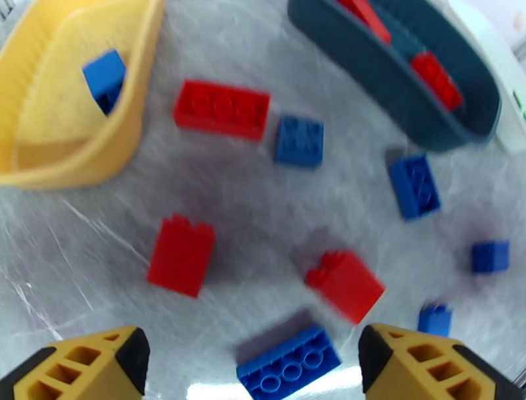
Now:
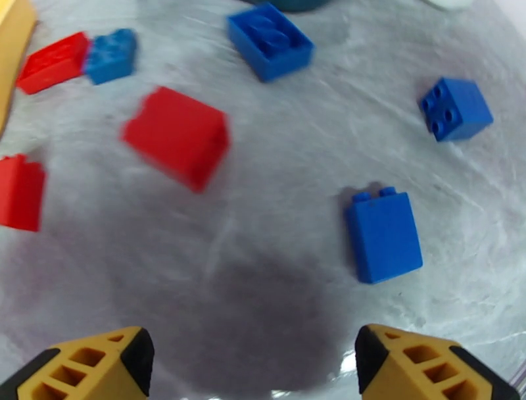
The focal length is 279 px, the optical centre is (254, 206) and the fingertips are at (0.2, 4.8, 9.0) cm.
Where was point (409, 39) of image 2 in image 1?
[481, 188]
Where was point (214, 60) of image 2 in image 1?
[375, 184]
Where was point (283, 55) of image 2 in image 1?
[426, 212]
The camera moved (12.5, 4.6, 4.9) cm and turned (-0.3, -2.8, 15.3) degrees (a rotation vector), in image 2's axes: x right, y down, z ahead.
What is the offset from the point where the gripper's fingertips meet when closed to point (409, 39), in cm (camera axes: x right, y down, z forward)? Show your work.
Same point in image 1: (481, 188)
Lens distortion: too large to triangulate
Depth ≈ 16.4 cm
Right of the camera ≈ 12.6 cm
Down from the camera ≈ -13.5 cm
From the fingertips = (right, down, depth) - fingertips = (12.6, -13.5, 16.4) - (0.2, 4.8, 9.0) = (12.4, -18.3, 7.4) cm
Between the fingers? no
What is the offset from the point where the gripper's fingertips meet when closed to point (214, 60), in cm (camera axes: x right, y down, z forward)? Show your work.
Same point in image 1: (375, 184)
Lens distortion: too large to triangulate
Depth ≈ 15.4 cm
Right of the camera ≈ -2.5 cm
Down from the camera ≈ -9.1 cm
From the fingertips = (right, down, depth) - fingertips = (-2.5, -9.1, 15.4) - (0.2, 4.8, 9.0) = (-2.7, -13.9, 6.4) cm
Between the fingers? no
